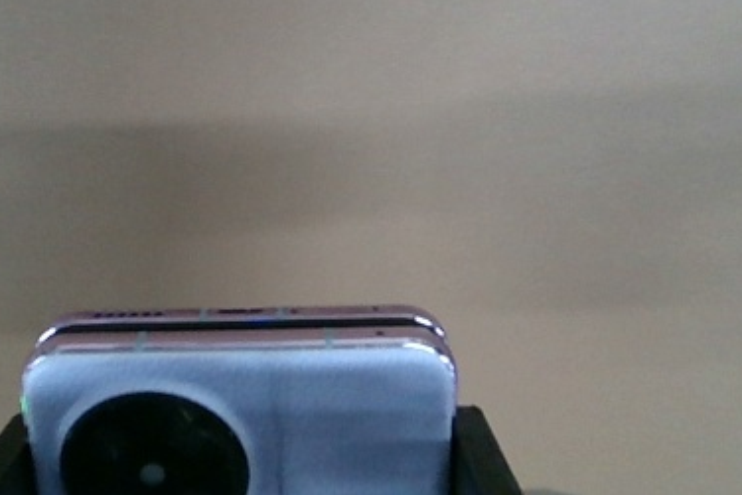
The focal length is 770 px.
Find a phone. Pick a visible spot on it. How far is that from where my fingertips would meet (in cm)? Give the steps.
Where the fingertips would meet: pixel (248, 430), depth ≈ 16.4 cm
Phone: pixel (243, 460), depth ≈ 12.5 cm
Forward = object depth − fingertip depth = 12.5 − 16.4 = -3.9 cm
Right of the fingertips ≈ 0.2 cm
Down from the fingertips ≈ -0.9 cm
Straight-line distance = √(forward² + right² + down²) = √((-3.9)² + 0.2² + (-0.9)²) = 4.0 cm
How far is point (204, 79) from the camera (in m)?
0.259
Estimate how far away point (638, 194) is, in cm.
27.5
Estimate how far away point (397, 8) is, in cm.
24.7
